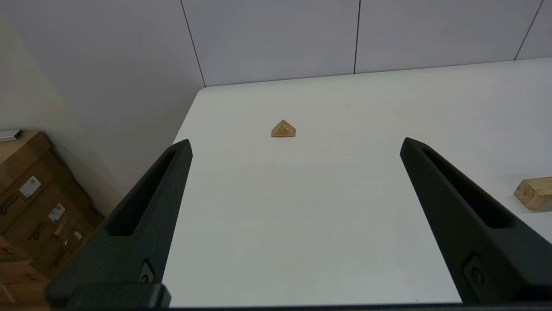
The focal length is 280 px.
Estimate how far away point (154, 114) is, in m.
0.817
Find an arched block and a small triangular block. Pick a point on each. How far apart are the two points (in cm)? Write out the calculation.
Arched block: at (534, 193), depth ~ 35.5 cm
Small triangular block: at (283, 129), depth ~ 53.8 cm
Offset across the image ~ 33.7 cm
Depth offset = 53.8 - 35.5 = 18.3 cm
Straight-line distance = sqrt(offset across the image**2 + depth offset**2) = sqrt(33.7**2 + 18.3**2) = 38.3 cm
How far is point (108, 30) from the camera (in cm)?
65.9
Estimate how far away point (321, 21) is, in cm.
64.1
